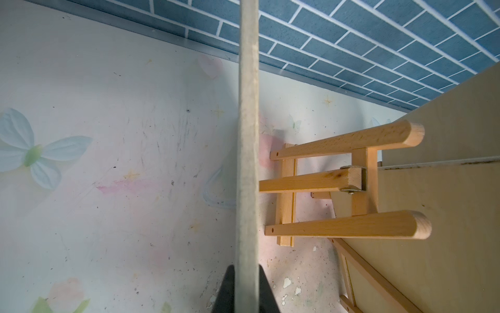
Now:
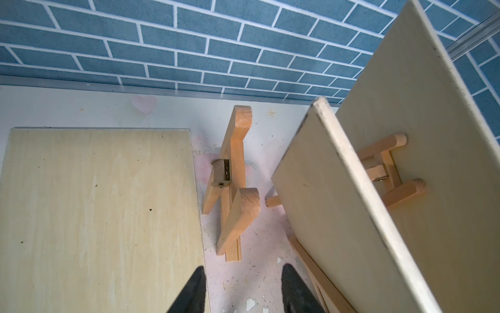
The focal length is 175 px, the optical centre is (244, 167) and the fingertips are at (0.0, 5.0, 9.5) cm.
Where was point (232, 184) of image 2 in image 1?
[368, 195]
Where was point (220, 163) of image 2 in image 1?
[352, 170]
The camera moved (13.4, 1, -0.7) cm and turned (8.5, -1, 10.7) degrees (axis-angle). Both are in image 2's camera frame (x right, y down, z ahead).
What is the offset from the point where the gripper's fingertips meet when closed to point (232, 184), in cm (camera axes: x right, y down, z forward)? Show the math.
In image 1: (368, 195)
Lens distortion: small
Corrected for the turn = (368, 195) rotated by (-8.5, 1, -10.7) degrees = (382, 198)
Shift in x = 382 - 232 = 150 px
Pixels from centre = 382 - 244 = 138 px
Depth = (focal length * move right - pixels from centre * move ahead) / shift = (175 * 13.4 - 138 * (-0.7)) / 150 = (2345 - (-96.6)) / 150 = 2441.6 / 150 = 16.3 cm
Right of the camera = (x - centre x) * depth / focal length = (232 - 244) * 16.3 / 175 = -1.1 cm
Down from the camera = (y - centre y) * depth / focal length = (184 - 167) * 16.3 / 175 = 1.6 cm
Offset = (right, down, depth) - fingertips = (-1.1, 1.6, 16.3) - (0.0, 5.0, 9.5) = (-1.1, -3.4, 6.8) cm
Is that point where the fingertips would close? no
